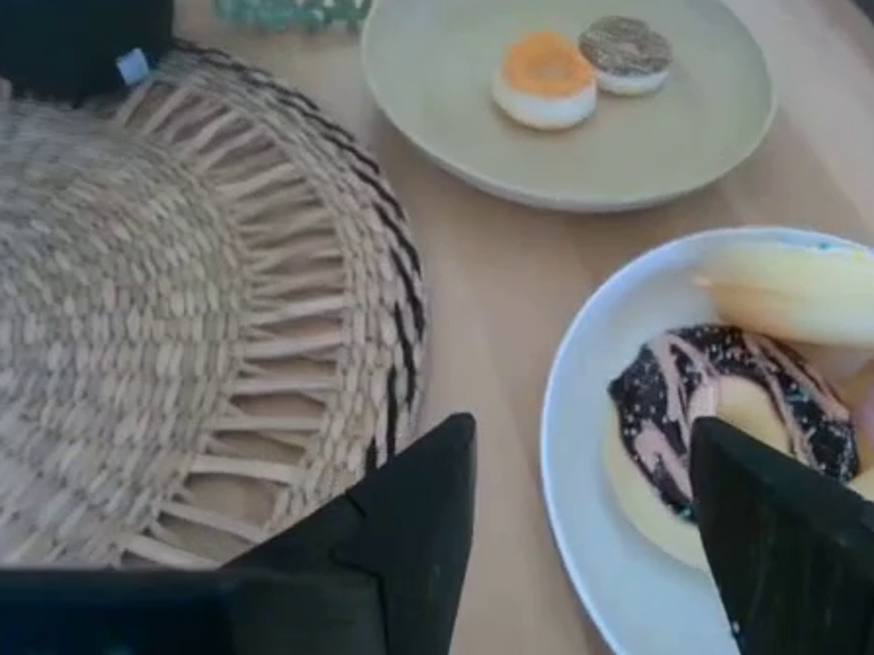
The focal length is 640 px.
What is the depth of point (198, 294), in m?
0.236
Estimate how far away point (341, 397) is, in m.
0.221
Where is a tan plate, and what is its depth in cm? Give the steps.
Position in the image: (659, 143)
Edges: (382, 105), (773, 105)
Size in the image = 773 - 382 = 391 px
Actual size ≈ 18.0 cm
Depth = focal length * actual size / size in the image = 640 * 18.0 / 391 = 29.5 cm
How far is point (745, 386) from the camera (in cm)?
20.4
